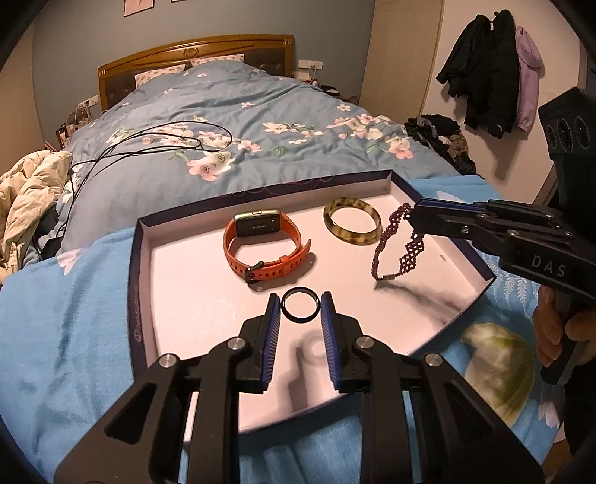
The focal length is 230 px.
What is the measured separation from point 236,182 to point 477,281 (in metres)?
0.430

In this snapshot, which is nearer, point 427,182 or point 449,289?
point 449,289

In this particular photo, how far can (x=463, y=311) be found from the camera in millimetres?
136

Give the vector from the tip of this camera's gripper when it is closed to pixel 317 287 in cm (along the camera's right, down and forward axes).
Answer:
(1.5, 0.2, 4.9)

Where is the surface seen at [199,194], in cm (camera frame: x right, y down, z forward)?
(-17.6, -8.1, 37.3)

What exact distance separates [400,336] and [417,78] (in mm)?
2130

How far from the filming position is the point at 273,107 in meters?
0.880

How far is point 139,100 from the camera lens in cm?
104.4

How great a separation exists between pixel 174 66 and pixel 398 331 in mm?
2137

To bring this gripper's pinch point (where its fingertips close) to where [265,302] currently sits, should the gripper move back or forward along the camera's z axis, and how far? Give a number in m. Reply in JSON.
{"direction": "forward", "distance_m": 0.036}

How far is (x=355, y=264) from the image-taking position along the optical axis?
198mm

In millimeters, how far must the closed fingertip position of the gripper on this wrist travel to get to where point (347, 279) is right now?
70

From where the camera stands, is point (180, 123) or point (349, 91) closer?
point (180, 123)

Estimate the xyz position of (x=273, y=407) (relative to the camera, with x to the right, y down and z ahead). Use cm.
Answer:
(-1.6, 10.4, 11.4)

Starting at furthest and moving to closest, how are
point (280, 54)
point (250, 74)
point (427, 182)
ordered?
point (280, 54) > point (250, 74) > point (427, 182)

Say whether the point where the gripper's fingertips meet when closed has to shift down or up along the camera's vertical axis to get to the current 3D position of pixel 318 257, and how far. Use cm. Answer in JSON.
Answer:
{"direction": "up", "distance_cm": 2.0}

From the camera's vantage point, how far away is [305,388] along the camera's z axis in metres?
0.125

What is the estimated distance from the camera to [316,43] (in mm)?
1602

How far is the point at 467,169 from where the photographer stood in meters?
1.165

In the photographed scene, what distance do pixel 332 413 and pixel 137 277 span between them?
0.559ft

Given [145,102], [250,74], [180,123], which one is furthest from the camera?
[250,74]

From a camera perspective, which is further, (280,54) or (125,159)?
(280,54)

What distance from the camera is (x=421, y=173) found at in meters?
0.547

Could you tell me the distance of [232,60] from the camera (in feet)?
4.476

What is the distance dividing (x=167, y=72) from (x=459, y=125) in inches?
89.38

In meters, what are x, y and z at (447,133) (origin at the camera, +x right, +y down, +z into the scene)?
(1.030, -0.746, 1.227)

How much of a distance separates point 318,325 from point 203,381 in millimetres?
111
